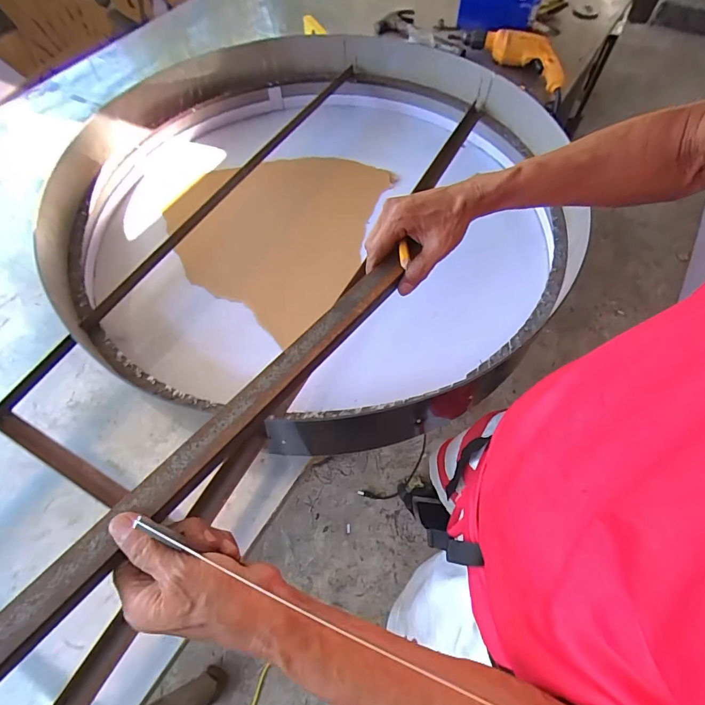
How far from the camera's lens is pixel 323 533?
1.256 metres

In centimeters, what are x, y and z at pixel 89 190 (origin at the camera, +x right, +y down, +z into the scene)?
(-48.3, -29.9, 75.1)

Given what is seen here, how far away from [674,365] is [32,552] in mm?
739

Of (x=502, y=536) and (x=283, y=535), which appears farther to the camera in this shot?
(x=283, y=535)

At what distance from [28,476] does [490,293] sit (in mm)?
821

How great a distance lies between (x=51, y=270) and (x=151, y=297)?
0.146 meters

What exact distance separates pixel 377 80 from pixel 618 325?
1285mm

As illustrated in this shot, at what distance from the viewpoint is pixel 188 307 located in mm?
732

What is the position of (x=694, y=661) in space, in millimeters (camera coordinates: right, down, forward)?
(151, 136, 181)

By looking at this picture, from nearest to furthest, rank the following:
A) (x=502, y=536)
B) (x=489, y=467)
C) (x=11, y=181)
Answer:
(x=502, y=536), (x=489, y=467), (x=11, y=181)

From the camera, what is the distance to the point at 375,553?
1.230 meters

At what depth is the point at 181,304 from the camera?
731 mm

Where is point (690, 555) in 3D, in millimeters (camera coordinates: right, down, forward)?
(157, 94, 190)

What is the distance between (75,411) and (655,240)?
2.145 m

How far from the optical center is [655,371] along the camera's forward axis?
243 mm

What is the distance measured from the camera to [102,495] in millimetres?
507

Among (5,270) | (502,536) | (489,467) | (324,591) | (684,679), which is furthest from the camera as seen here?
(324,591)

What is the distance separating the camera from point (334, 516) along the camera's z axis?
128.1 cm

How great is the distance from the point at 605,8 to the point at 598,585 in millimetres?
1795

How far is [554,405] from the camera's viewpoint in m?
0.349

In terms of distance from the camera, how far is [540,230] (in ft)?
2.432

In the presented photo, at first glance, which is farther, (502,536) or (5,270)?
(5,270)

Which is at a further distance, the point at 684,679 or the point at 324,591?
the point at 324,591
